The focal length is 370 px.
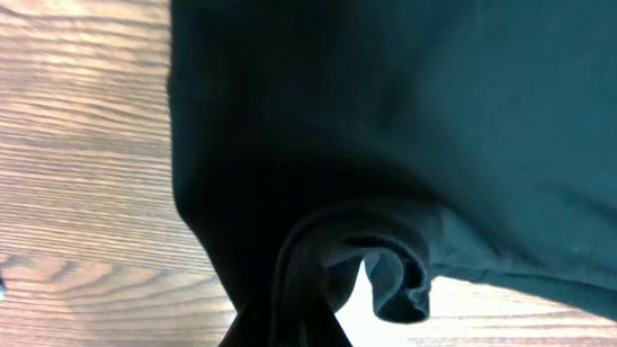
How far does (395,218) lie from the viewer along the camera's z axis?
194mm

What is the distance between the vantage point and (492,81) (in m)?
0.165

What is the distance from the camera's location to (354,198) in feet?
0.644

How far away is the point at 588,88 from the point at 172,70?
18.8 centimetres

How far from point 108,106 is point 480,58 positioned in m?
0.176

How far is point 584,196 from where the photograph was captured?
19.4cm

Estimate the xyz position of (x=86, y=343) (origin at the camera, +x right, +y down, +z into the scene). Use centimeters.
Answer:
(-16.9, 12.9, 27.2)

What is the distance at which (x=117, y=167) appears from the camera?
0.638 feet

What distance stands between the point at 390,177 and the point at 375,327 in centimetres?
11.8

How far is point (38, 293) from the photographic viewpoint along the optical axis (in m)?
0.246

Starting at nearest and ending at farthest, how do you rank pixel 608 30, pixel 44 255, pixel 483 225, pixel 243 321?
pixel 243 321
pixel 608 30
pixel 483 225
pixel 44 255

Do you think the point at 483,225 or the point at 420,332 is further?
the point at 420,332

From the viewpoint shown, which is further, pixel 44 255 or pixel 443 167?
pixel 44 255

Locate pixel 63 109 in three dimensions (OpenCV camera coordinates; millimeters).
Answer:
(-125, -32, 178)

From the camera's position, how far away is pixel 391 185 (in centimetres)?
19.4

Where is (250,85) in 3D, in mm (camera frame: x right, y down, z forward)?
(-27, -41, 169)

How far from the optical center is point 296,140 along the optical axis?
0.595ft

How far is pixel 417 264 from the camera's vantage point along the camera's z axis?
20.3cm

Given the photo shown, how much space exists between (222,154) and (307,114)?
0.050 metres

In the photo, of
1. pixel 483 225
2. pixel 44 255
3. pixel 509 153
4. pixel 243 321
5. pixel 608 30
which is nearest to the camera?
pixel 243 321

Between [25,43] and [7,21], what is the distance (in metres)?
0.011

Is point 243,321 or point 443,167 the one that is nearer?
point 243,321
